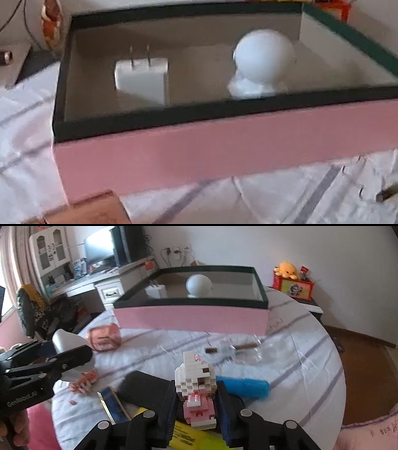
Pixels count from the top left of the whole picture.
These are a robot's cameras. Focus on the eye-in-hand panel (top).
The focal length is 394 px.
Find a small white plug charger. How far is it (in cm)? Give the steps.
Position in the image: (140, 76)
Edges: (116, 85), (167, 79)
Size in the image = √((167 - 116)² + (85 - 79)²) = 51 px
Actual size ≈ 3.9 cm
Depth = focal length × actual size / size in the image = 394 × 3.9 / 51 = 30.1 cm
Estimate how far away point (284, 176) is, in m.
0.268
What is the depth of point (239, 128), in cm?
24.4
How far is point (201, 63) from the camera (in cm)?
40.5
